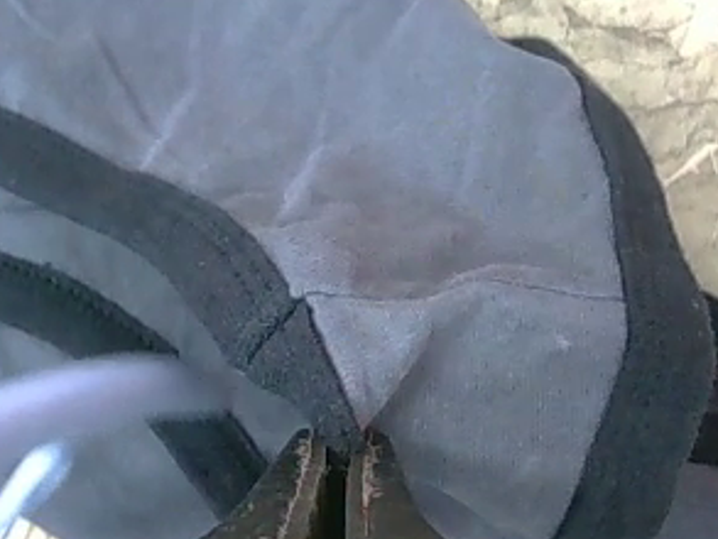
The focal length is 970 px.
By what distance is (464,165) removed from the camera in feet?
0.631

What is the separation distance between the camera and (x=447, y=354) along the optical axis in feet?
0.533

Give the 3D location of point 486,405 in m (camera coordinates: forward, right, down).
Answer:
(0.166, 0.022, 0.024)

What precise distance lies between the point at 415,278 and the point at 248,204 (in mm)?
41

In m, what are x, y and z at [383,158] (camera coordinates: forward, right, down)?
(0.199, 0.005, -0.023)

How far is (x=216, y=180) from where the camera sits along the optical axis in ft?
0.675

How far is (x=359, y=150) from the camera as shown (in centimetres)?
20.2

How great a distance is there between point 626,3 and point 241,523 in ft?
0.649

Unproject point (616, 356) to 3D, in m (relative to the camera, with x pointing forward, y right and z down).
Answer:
(0.170, 0.046, 0.016)

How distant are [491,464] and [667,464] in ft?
0.106

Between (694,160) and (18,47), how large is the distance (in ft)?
0.551

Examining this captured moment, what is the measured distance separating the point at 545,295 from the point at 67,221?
104mm

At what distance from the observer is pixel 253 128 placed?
0.212 metres

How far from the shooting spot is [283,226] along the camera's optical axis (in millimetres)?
186

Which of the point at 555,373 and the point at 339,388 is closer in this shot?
the point at 339,388

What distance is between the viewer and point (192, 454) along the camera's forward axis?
7.64 inches

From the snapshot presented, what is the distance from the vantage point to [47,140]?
0.673ft

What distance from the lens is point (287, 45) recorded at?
220 mm

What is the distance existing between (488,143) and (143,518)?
10.4cm
